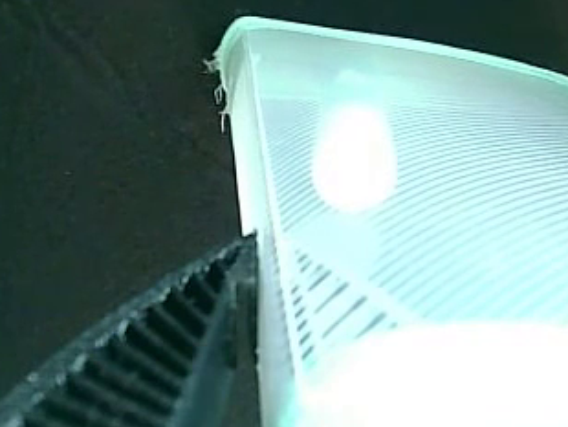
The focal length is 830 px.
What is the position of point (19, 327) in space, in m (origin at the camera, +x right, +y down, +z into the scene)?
(-0.083, 0.035, 0.272)

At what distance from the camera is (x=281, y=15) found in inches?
10.98

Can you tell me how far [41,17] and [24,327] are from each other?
0.100 meters

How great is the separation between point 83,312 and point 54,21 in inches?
3.76

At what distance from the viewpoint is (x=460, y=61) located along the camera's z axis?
28.1 cm

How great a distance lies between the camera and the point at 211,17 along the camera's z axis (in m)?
0.277

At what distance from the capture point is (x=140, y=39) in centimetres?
27.6

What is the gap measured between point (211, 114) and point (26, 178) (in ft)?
0.204

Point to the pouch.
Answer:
[523,233]

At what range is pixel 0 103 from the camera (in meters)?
0.273

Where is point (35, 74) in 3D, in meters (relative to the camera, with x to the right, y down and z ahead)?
(-0.081, -0.046, 0.274)

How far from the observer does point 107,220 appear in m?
0.275

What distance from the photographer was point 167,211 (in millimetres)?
276

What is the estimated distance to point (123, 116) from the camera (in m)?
0.276

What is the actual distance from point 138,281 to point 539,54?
15.8 centimetres
